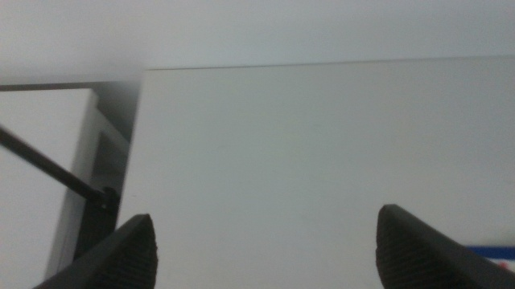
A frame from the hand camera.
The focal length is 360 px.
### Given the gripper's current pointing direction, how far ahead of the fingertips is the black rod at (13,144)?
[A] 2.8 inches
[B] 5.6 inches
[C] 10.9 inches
[C] 10.9 inches

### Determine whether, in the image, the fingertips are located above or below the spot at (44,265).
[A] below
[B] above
[B] above

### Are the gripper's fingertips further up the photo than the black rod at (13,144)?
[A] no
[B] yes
[A] no

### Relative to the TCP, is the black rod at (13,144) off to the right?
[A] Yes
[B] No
[B] No

